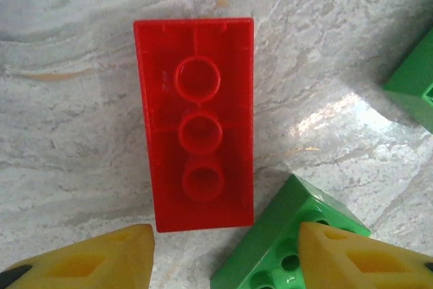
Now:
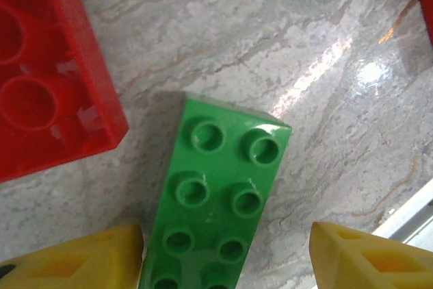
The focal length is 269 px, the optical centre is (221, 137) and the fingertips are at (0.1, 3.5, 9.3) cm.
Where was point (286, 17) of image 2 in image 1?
[379, 137]
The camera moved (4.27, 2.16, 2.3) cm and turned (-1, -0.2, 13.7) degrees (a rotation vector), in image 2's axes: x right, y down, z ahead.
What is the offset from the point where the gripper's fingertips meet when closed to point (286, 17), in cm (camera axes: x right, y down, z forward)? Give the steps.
In image 1: (379, 137)
Lens distortion: small
Corrected for the turn = (379, 137) rotated by (1, 0.2, -13.7) degrees = (375, 95)
Disparity in x = 375 - 286 = 89 px
Pixels from centre = 375 - 221 = 154 px
Depth = (focal length · move right - pixels from centre · move ahead) / disparity = (269 · 4.27 - 154 · 2.3) / 89 = (1148.63 - 354.2) / 89 = 794.43 / 89 = 8.9 cm
Right of the camera = (x - centre x) · depth / focal length = (286 - 221) · 8.9 / 269 = 2.2 cm
Down from the camera = (y - centre y) · depth / focal length = (17 - 137) · 8.9 / 269 = -4.0 cm
Offset = (right, down, depth) - fingertips = (2.2, -4.0, 8.9) - (0.1, 3.5, 9.3) = (2.1, -7.5, -0.4) cm
Between the fingers? no
